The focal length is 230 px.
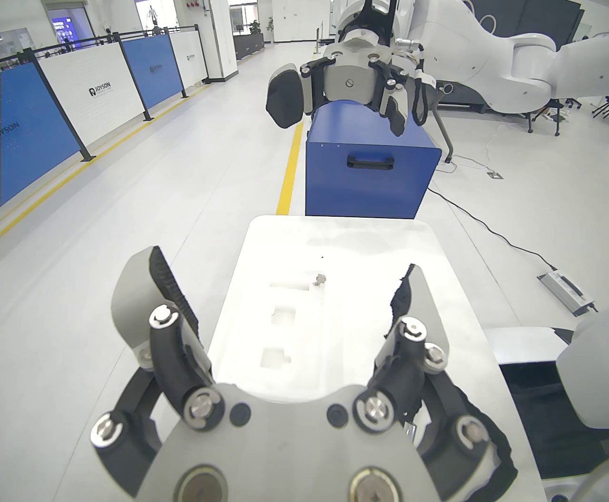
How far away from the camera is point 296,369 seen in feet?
1.379

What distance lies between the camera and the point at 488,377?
0.420 meters

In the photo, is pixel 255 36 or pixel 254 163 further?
pixel 255 36

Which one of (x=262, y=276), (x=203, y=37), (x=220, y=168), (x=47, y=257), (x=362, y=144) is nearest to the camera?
(x=262, y=276)

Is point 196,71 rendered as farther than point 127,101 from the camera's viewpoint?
Yes

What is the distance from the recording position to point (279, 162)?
7.802ft

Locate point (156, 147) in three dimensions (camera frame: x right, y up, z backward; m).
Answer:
(-1.699, 1.369, -2.803)

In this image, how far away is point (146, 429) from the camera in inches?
2.66

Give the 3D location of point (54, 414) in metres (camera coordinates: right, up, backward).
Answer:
(-1.048, -0.706, -0.892)

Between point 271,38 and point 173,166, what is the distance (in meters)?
6.791

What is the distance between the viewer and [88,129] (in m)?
2.682

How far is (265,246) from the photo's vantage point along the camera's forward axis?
27.12 inches

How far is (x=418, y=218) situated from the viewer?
174.2 cm

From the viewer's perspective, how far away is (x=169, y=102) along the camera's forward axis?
4241 millimetres

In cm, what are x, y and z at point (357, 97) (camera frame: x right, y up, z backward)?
(7.3, 17.5, -24.5)

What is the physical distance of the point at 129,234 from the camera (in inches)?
66.59

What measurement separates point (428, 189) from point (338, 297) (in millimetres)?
1943

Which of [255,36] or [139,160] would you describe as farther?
[255,36]

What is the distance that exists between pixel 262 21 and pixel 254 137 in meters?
6.134

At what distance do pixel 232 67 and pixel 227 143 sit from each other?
4238 millimetres

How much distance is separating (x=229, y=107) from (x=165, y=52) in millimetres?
1615

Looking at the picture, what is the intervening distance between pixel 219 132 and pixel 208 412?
354.9 centimetres

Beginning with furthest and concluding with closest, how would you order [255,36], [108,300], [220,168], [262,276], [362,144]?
[255,36]
[220,168]
[108,300]
[362,144]
[262,276]
